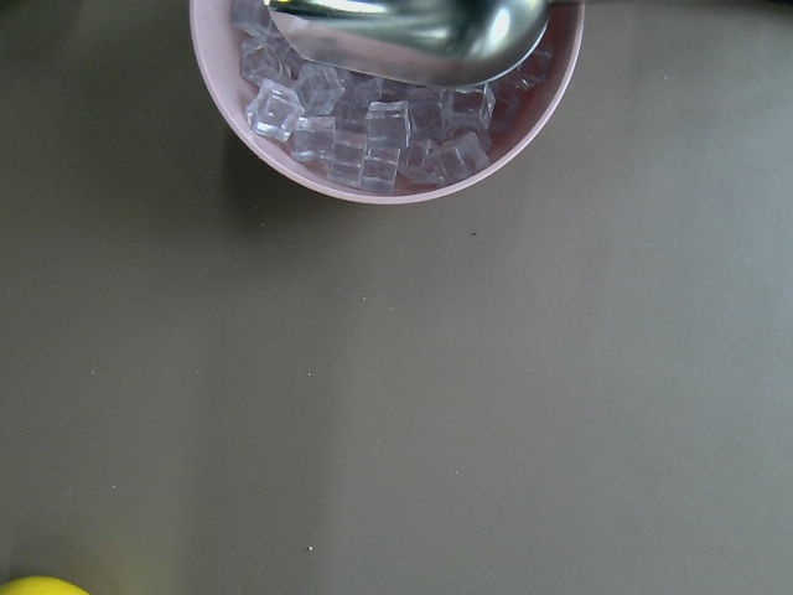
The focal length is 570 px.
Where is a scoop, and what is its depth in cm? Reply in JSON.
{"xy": [419, 42], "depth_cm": 28.9}
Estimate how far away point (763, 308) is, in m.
0.380
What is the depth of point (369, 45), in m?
0.300
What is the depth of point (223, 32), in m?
0.315
